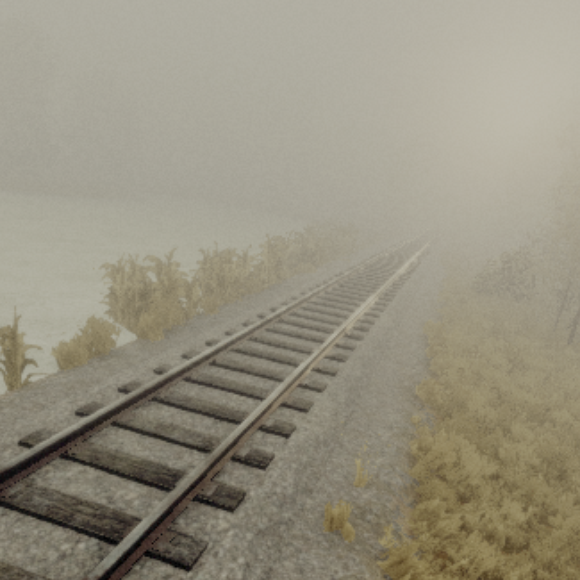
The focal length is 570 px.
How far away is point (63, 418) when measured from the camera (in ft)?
21.8

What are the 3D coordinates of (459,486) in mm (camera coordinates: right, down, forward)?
(2247, 2623, 7337)

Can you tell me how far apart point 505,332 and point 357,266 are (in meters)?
7.39

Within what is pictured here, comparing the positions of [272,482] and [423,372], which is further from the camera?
[423,372]

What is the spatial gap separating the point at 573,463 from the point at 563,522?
2193 mm

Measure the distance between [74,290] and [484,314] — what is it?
13.6 metres

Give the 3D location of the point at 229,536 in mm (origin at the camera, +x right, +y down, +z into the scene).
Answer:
(-549, 2233, 4850)

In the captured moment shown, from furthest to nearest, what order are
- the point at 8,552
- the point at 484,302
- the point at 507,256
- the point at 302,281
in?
the point at 507,256, the point at 484,302, the point at 302,281, the point at 8,552

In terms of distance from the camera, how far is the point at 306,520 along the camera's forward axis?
559cm

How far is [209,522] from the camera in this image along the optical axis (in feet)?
16.5

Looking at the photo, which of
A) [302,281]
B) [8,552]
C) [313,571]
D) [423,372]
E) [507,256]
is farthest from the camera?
[507,256]

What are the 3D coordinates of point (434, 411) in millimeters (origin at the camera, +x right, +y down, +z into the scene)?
(2641, 2269, 10355)

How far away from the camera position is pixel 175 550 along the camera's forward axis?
175 inches

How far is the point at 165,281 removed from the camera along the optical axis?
1279cm

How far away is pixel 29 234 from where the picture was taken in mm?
26531

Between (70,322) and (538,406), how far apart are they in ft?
34.9

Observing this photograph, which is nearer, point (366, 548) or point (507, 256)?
point (366, 548)

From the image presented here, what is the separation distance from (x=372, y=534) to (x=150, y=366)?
4.74 metres

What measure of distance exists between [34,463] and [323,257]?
930 inches

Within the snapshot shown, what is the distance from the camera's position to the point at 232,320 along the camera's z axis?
13069 millimetres
